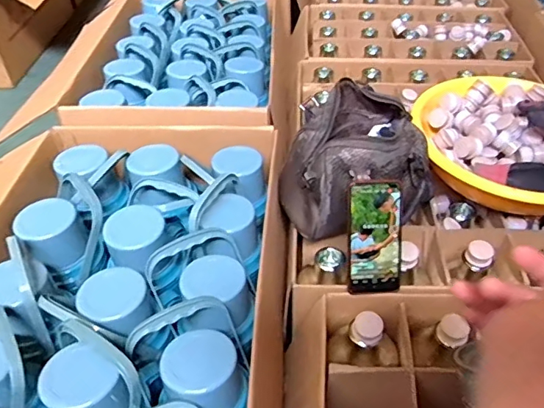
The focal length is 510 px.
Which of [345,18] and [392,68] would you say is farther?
[345,18]

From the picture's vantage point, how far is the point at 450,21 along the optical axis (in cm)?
145.0

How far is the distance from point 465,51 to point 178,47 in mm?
730

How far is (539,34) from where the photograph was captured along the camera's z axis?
127.0 cm

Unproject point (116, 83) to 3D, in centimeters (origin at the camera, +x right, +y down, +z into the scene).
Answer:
(-33.2, -25.9, 111.5)

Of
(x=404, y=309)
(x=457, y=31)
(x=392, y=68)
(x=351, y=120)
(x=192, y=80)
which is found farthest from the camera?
(x=457, y=31)

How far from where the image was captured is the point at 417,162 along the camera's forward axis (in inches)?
29.84

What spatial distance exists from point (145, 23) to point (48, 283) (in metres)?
0.80

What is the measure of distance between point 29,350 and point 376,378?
469mm

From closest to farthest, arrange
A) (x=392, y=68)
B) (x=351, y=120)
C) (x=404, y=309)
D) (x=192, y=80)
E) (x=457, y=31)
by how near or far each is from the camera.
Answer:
(x=404, y=309) < (x=351, y=120) < (x=192, y=80) < (x=392, y=68) < (x=457, y=31)

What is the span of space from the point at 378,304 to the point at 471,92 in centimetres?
49.4

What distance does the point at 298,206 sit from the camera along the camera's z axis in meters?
0.81

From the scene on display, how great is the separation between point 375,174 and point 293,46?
81.2 cm

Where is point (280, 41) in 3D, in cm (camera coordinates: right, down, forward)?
(2.6, -48.4, 150.8)

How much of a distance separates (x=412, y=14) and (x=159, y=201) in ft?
3.34

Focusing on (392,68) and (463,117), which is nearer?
(463,117)

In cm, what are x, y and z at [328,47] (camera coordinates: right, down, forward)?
(14.7, -40.9, 131.1)

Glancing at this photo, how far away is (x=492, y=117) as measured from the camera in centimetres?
92.4

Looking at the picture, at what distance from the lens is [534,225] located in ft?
2.77

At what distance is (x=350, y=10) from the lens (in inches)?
59.06

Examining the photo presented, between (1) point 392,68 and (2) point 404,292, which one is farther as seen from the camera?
(1) point 392,68

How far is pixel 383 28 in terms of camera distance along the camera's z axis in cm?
139.8

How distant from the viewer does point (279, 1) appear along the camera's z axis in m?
1.49
